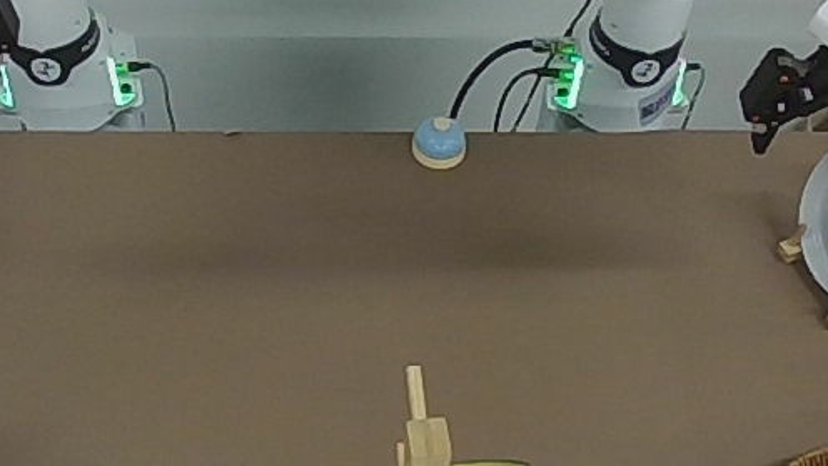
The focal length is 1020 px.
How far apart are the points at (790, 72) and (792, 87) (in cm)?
4.1
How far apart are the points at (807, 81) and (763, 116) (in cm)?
4.8
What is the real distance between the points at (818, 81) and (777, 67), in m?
0.035
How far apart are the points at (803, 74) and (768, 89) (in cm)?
2.8
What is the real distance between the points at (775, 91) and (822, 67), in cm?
3.7
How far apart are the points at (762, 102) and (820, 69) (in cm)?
4.8
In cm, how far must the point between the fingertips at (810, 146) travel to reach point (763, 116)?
7.5
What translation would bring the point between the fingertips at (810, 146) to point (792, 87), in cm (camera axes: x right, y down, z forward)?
-3.9, -3.8, -5.5
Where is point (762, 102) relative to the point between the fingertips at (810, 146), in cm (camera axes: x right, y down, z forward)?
-6.8, -2.3, -6.8
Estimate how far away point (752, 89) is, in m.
0.829
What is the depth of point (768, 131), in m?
0.850
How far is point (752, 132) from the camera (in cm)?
86.4
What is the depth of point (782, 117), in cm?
82.9
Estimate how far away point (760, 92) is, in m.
0.812
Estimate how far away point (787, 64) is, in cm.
79.1
